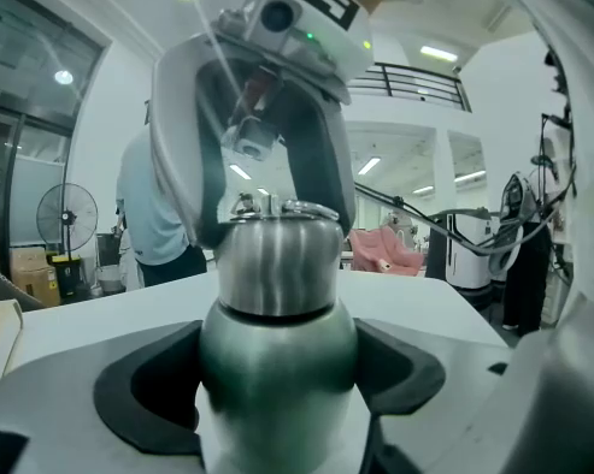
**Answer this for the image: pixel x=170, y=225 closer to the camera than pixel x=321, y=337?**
no

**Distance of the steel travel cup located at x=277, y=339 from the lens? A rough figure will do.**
61mm

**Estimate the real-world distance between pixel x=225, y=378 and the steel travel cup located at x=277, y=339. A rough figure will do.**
30mm

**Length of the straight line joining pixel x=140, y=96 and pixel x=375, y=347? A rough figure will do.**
4742mm

